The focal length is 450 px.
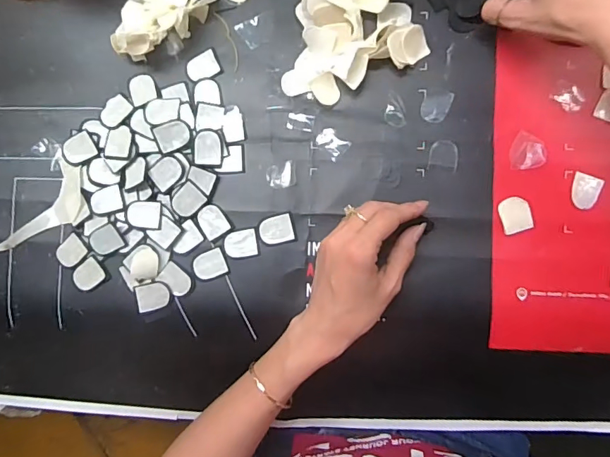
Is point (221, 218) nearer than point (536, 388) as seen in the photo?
Yes

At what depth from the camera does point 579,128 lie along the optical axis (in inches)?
15.71

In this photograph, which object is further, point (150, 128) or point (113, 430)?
point (113, 430)

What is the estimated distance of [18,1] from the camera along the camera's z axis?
0.43 m

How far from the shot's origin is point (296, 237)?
40.9 cm

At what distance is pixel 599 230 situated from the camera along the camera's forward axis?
1.286 ft

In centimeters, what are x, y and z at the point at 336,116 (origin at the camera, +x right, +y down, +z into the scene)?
(2.8, -10.3, 41.3)

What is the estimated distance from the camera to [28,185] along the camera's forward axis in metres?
0.42

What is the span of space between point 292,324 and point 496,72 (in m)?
0.28

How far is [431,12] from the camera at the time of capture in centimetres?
40.8

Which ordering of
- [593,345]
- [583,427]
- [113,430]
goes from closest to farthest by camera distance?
[593,345], [583,427], [113,430]

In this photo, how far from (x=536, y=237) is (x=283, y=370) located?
0.24 meters

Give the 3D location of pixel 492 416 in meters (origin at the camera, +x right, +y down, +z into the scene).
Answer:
(0.188, 0.190, 0.466)

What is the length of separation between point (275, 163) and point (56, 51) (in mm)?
249

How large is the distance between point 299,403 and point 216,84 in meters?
0.33

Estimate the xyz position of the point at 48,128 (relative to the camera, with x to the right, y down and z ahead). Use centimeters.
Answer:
(-25.2, -9.9, 42.8)

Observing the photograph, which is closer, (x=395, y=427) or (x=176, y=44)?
(x=176, y=44)

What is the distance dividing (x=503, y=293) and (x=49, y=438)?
1.42 meters

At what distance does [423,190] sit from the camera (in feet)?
1.31

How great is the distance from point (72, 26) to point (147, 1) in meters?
0.09

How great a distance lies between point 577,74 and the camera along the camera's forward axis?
39.9 cm

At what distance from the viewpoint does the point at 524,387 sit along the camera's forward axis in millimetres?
462

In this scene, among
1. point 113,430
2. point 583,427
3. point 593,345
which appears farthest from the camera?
point 113,430
